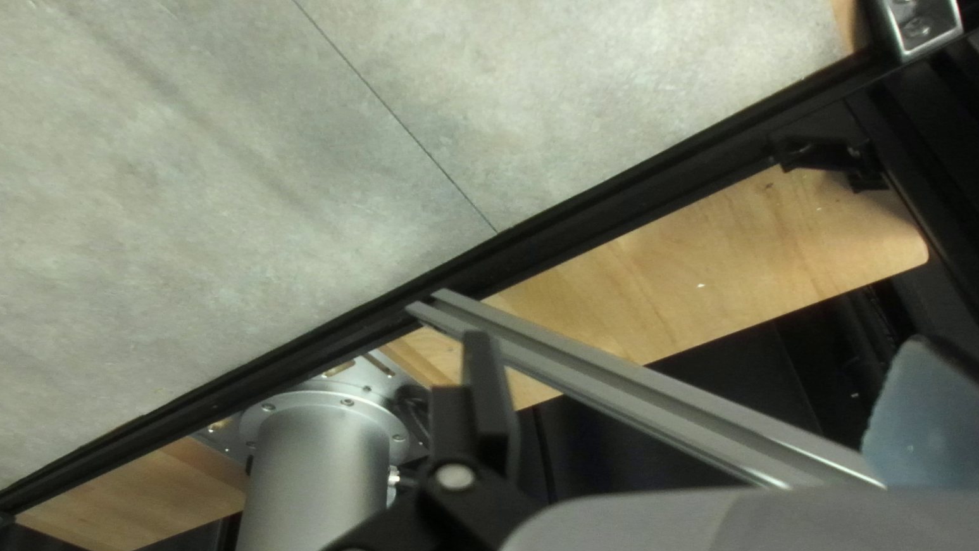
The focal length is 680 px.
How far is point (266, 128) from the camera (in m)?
0.311
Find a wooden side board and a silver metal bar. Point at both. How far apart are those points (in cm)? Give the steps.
Wooden side board: at (666, 278), depth: about 36.8 cm
Silver metal bar: at (615, 380), depth: about 26.8 cm
Gap across the image: about 7.8 cm
Depth gap = 36.8 - 26.8 = 10.0 cm
Distance = sqrt(gap across the image^2 + depth gap^2) = sqrt(7.8^2 + 10.0^2) = 12.7 cm
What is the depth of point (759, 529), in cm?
7.8
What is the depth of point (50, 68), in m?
0.293
